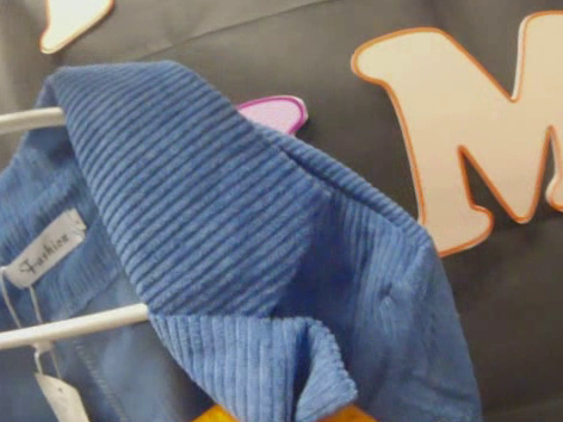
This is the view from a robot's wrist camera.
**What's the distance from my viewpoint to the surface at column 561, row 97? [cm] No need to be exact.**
36

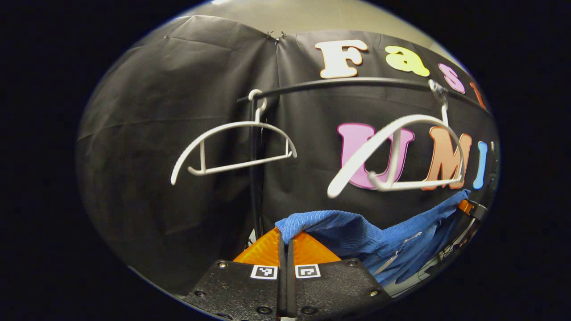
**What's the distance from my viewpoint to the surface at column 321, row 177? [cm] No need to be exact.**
58

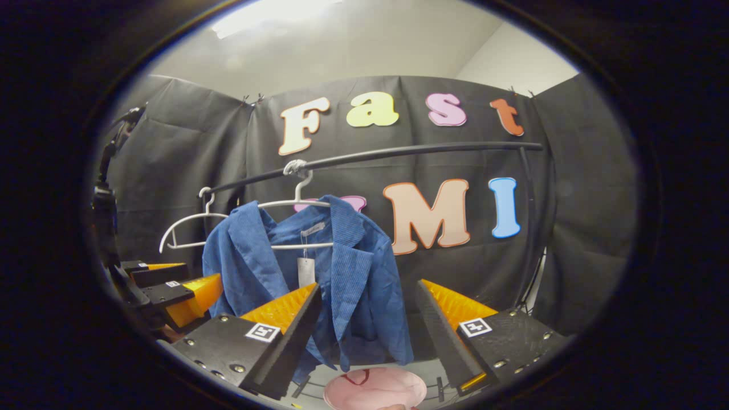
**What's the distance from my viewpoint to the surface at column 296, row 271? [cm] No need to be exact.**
35

